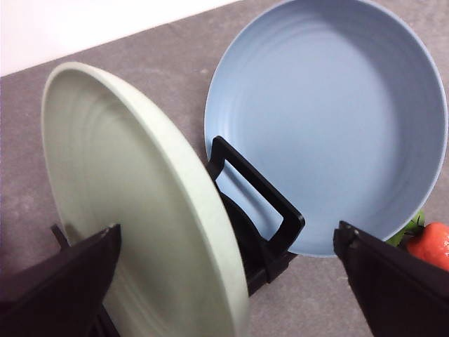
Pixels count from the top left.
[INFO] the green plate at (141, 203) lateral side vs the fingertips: Left
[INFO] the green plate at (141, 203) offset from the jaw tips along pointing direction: 5 centimeters
